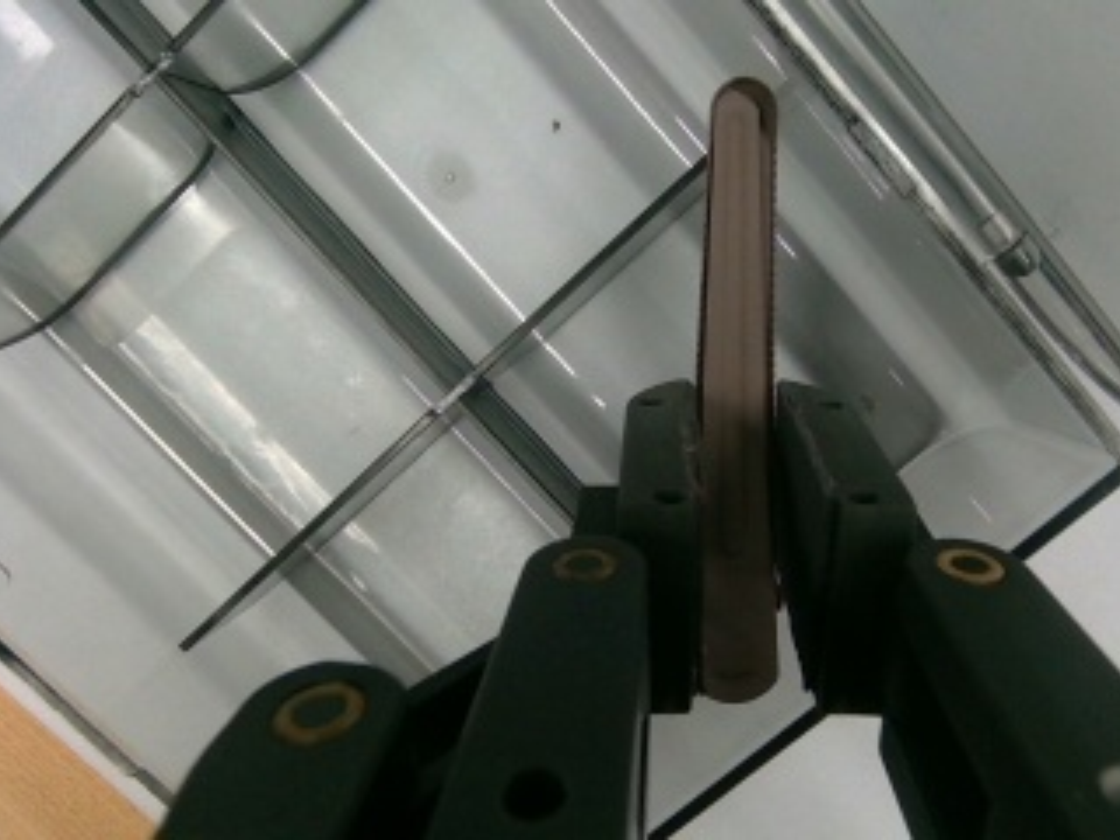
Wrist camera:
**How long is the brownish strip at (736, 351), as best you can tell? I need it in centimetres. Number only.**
7.0

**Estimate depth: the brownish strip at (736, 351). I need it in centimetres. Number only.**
9.0

